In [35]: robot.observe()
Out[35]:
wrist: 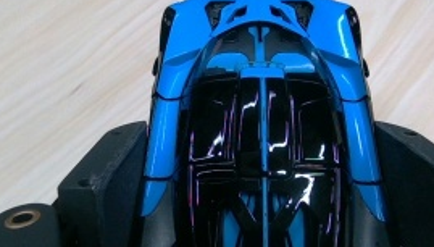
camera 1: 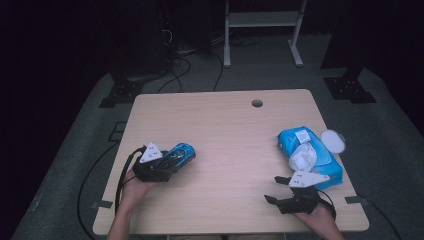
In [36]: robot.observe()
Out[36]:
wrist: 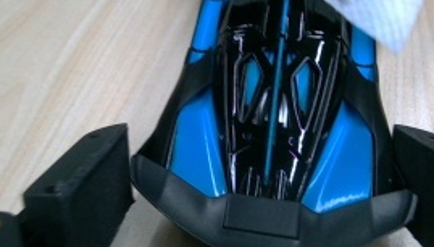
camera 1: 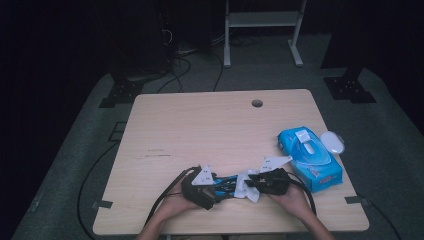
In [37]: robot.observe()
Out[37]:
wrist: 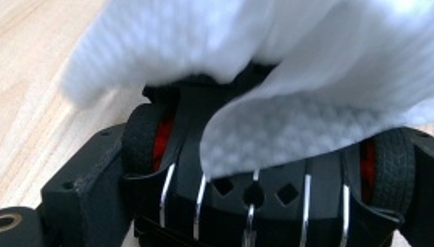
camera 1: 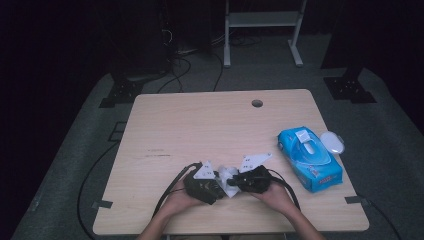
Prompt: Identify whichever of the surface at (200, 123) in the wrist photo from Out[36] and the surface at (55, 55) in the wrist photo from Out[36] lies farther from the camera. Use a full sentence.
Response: Seen from the camera, of the surface at (200, 123) in the wrist photo from Out[36] and the surface at (55, 55) in the wrist photo from Out[36] the further one is the surface at (55, 55) in the wrist photo from Out[36].

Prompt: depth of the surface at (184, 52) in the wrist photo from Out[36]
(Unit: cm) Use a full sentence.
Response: The camera sees the surface at (184, 52) in the wrist photo from Out[36] at a depth of 15.0 cm.

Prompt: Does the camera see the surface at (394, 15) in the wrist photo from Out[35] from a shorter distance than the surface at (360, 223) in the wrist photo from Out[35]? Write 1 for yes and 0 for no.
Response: 0

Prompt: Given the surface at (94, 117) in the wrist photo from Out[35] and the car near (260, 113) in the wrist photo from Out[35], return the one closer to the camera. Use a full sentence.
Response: In the comparison between the surface at (94, 117) in the wrist photo from Out[35] and the car near (260, 113) in the wrist photo from Out[35], the closer to the camera is the car near (260, 113) in the wrist photo from Out[35].

